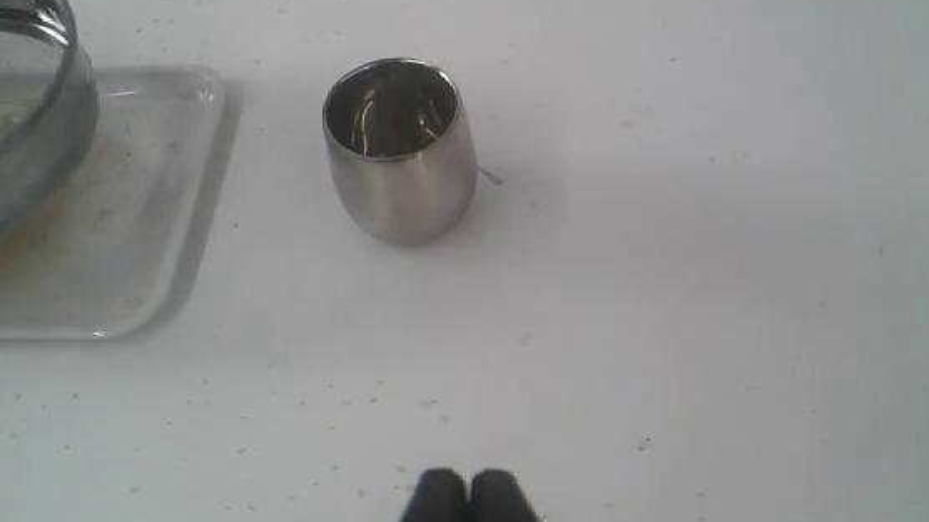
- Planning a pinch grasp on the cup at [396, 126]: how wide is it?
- 6.8 centimetres
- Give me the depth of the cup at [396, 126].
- 43.8 centimetres
